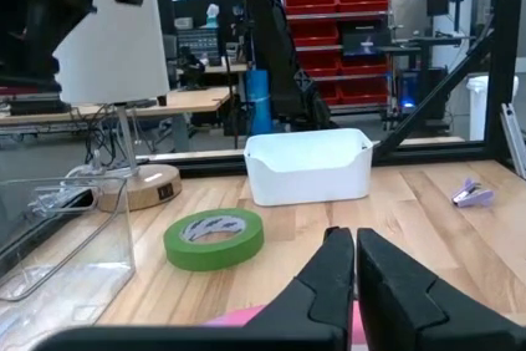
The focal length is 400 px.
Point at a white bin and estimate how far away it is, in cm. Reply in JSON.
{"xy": [300, 171], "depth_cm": 59.6}
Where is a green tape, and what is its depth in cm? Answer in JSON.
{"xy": [193, 255], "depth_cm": 45.1}
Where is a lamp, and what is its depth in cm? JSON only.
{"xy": [110, 52], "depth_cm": 55.3}
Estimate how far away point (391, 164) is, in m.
0.774
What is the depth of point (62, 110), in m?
2.001
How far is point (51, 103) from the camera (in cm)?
206.7
